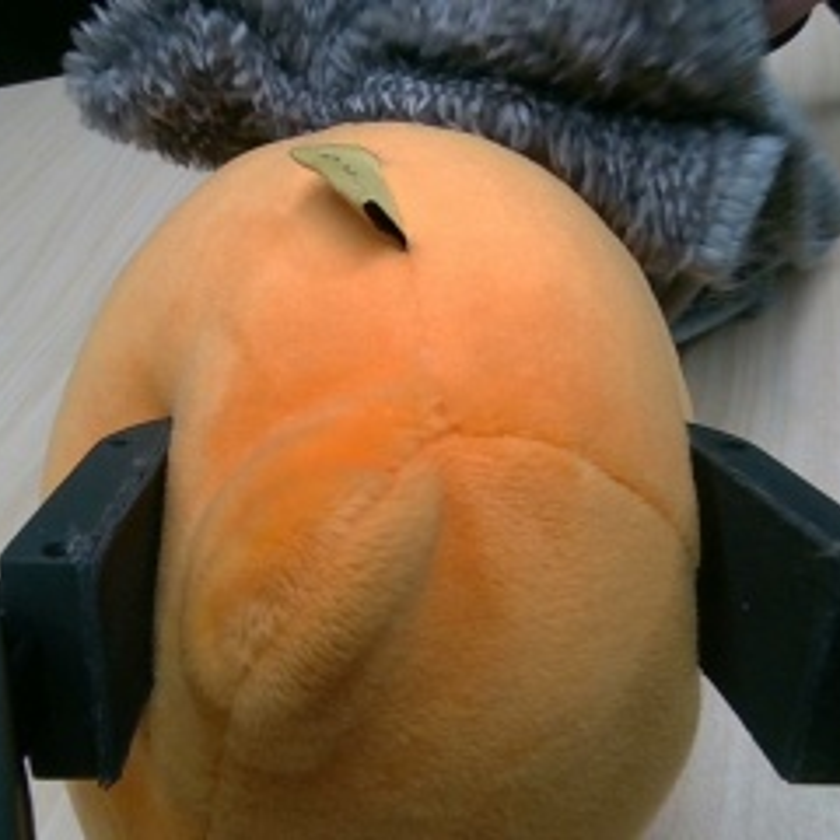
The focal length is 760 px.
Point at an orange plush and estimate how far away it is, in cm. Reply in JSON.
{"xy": [428, 673], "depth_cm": 6.9}
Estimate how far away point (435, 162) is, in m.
0.086
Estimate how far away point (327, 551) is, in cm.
6.7
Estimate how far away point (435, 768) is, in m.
0.069
